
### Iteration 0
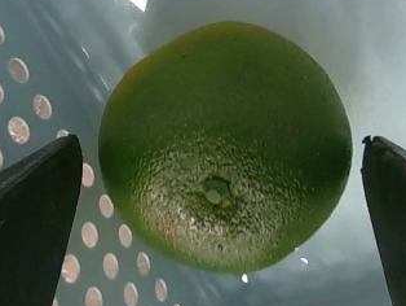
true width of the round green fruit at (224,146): 7.1 cm

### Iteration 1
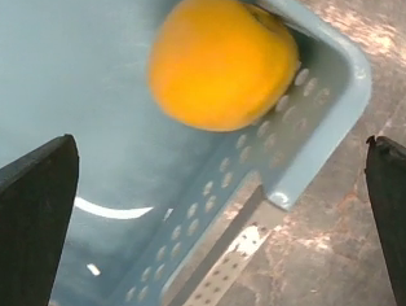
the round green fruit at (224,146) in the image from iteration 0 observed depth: 13.0 cm
